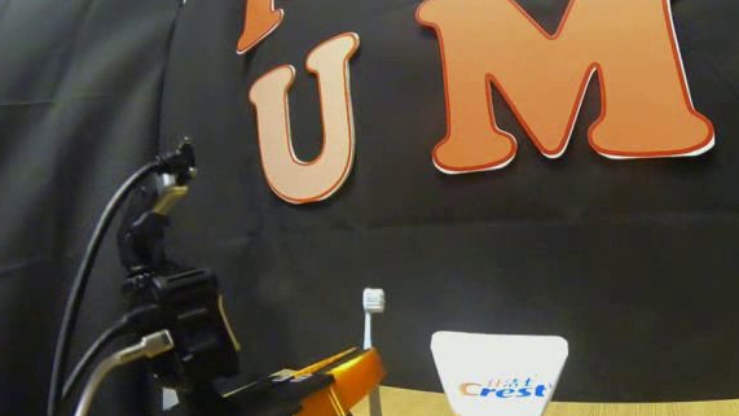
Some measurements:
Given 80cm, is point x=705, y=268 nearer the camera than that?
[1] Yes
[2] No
[1]
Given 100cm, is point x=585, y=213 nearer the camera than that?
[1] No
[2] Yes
[2]
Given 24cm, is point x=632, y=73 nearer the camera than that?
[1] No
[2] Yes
[1]
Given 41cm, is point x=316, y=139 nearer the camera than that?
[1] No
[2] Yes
[1]
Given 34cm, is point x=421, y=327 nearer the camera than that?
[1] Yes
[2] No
[2]
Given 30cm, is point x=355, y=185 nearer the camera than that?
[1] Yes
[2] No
[2]
